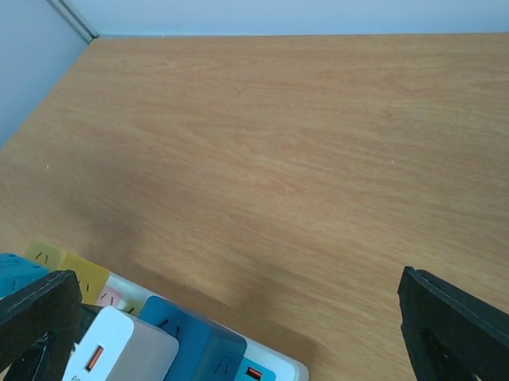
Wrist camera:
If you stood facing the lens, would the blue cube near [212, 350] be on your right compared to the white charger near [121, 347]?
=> no
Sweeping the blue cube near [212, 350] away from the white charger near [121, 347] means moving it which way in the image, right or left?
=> right
